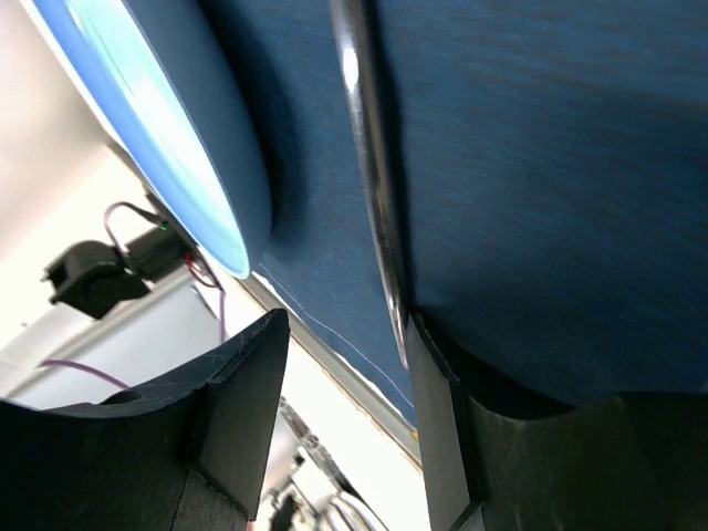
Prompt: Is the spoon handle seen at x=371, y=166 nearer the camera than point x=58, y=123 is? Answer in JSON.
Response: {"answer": true}

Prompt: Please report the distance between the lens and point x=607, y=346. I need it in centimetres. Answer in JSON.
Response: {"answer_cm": 8.1}

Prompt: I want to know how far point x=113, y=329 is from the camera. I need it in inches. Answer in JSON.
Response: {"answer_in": 33.8}

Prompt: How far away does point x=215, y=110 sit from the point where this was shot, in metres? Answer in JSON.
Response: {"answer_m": 0.125}

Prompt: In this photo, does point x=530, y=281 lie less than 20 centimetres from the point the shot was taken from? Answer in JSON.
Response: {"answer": true}

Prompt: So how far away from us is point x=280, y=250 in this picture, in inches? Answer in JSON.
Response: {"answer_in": 8.7}

